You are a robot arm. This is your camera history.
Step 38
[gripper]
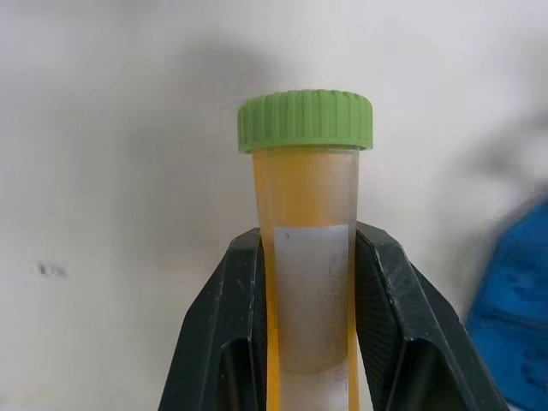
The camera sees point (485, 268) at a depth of 0.145 m.
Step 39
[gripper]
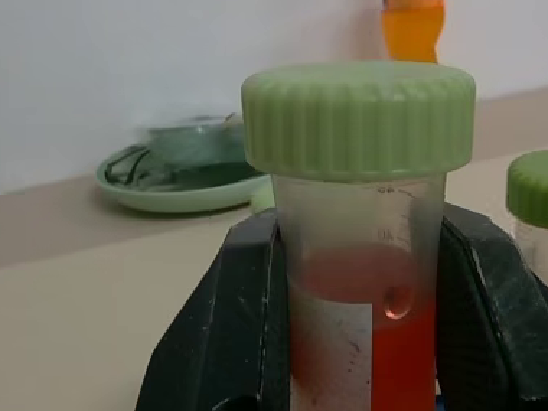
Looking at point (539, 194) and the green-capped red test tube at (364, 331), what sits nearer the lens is the green-capped red test tube at (364, 331).
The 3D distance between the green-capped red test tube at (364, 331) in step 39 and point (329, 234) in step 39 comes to 0.015 m.
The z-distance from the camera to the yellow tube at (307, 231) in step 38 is 0.078 m.
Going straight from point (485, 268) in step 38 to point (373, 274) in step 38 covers 0.101 m.
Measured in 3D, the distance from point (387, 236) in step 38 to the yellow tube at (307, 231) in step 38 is 0.021 m.
